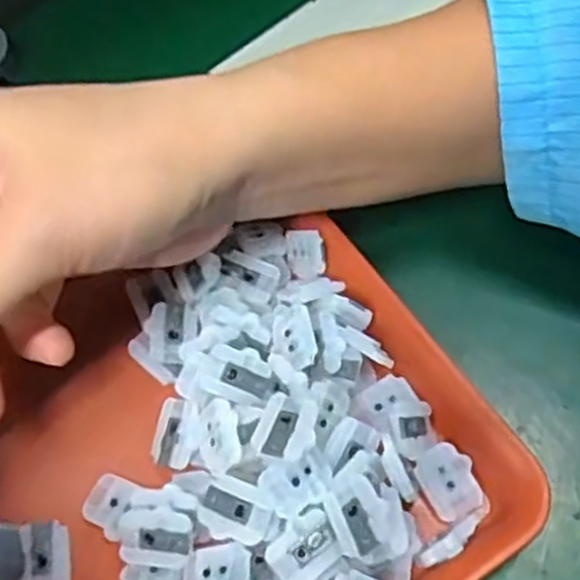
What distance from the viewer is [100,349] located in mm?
274

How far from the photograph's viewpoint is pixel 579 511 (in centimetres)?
25.1

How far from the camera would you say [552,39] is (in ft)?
0.791

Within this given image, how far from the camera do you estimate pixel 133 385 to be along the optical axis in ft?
0.905

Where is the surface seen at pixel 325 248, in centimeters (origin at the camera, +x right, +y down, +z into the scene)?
(1.2, -1.4, 27.5)

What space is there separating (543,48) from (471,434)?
0.121 meters

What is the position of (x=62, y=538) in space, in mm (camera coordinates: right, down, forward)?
(-69, 75, 244)

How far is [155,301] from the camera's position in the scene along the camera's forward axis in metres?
0.280

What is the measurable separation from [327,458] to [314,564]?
31mm

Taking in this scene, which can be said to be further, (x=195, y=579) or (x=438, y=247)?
(x=438, y=247)

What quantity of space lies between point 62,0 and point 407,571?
959 mm

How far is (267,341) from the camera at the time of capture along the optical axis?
0.263m

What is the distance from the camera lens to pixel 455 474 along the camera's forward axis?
0.810 feet

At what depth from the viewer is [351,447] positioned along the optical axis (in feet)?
0.806

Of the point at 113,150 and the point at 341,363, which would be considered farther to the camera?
the point at 341,363

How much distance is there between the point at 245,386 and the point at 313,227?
6.3cm

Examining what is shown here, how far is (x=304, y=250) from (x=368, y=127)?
0.060 metres

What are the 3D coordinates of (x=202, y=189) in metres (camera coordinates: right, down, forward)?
(-0.023, -0.027, 0.213)

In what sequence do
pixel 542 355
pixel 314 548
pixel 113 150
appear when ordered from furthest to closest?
pixel 542 355 → pixel 314 548 → pixel 113 150

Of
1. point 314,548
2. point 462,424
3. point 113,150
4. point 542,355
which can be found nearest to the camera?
point 113,150

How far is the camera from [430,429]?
259mm

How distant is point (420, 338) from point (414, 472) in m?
0.042

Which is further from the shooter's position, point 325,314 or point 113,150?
point 325,314
